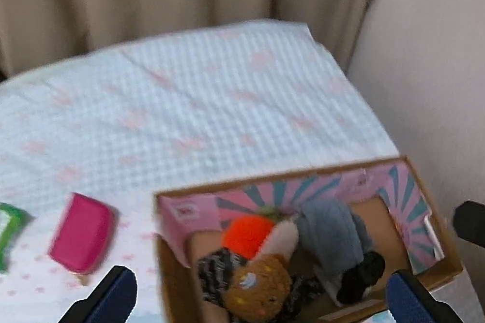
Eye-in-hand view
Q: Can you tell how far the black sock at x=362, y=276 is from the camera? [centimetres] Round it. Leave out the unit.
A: 29
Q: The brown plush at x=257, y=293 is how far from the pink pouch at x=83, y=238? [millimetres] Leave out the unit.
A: 200
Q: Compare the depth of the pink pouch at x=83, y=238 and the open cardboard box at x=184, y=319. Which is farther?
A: pink pouch
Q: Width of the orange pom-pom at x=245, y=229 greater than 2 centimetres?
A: yes
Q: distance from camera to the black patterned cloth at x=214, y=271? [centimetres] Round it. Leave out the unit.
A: 30
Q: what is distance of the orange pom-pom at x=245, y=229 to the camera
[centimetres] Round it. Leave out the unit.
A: 30
